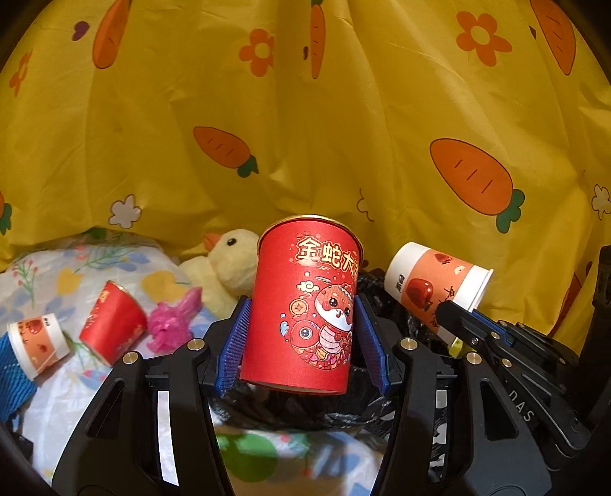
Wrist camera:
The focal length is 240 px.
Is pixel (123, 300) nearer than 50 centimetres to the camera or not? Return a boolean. True
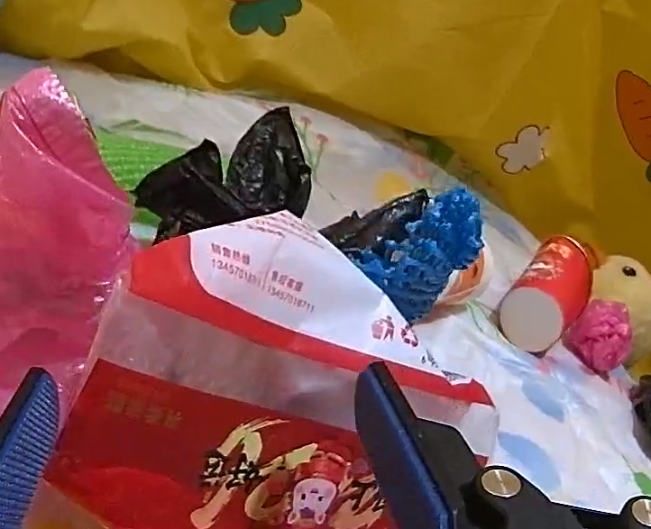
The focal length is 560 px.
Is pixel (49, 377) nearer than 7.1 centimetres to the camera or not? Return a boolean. False
